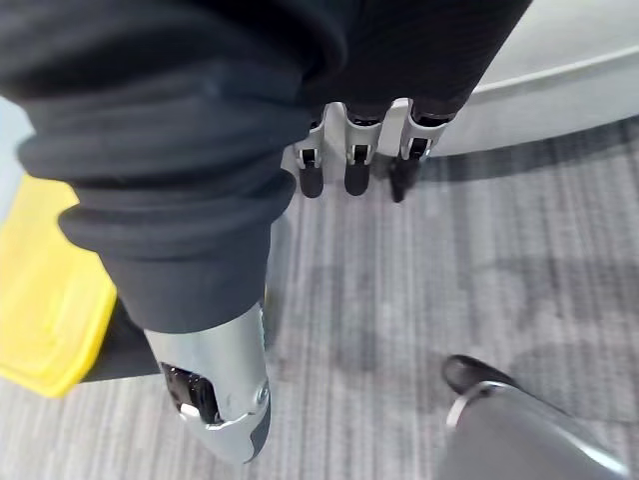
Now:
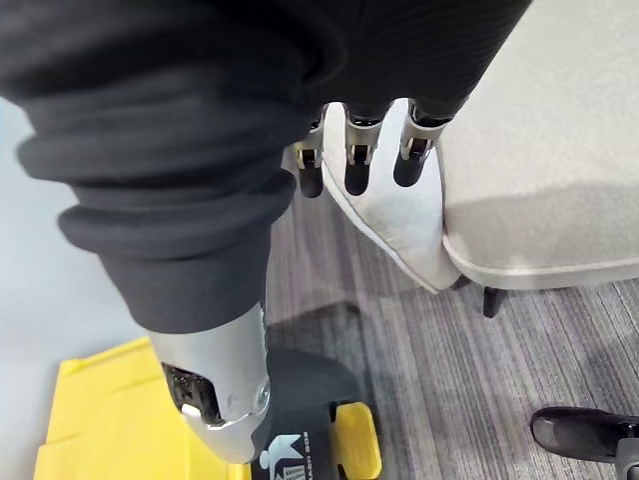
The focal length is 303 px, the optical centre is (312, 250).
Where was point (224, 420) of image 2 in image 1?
on the gripper
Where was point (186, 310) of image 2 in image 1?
on the gripper
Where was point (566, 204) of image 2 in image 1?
hidden
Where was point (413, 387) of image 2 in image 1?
[328, 249]
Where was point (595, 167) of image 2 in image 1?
out of view
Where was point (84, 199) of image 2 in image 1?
on the gripper
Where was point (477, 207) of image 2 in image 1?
hidden
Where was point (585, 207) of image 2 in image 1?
hidden
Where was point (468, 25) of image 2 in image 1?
on the gripper
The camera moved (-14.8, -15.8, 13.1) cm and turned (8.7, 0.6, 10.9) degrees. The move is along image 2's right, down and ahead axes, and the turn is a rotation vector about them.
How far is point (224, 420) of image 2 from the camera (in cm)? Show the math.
In image 1: it moves with the camera, so can't triangulate
Estimated depth ≈ 7.5 cm
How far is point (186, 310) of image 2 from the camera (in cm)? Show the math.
In image 1: it moves with the camera, so can't triangulate
Estimated depth ≈ 5.7 cm
